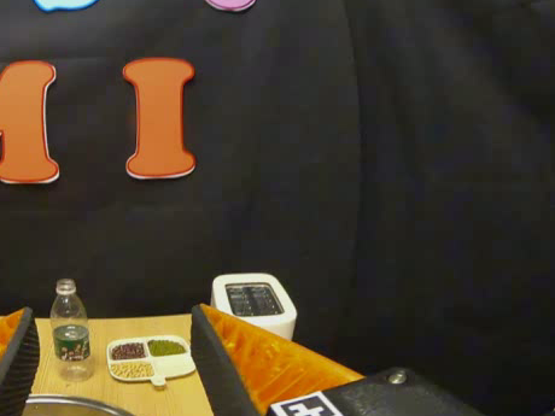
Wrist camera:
In terms of distance to the camera, between the surface at column 162, row 158 and the surface at column 251, row 235 the larger belongs to the surface at column 251, row 235.
In terms of distance to the camera, between the surface at column 28, row 126 and the surface at column 238, row 33 the larger belongs to the surface at column 238, row 33.
The estimated depth of the surface at column 153, row 78 from the camera is 0.763m.
Seen from the camera, the surface at column 109, row 185 lies at a depth of 0.774m.
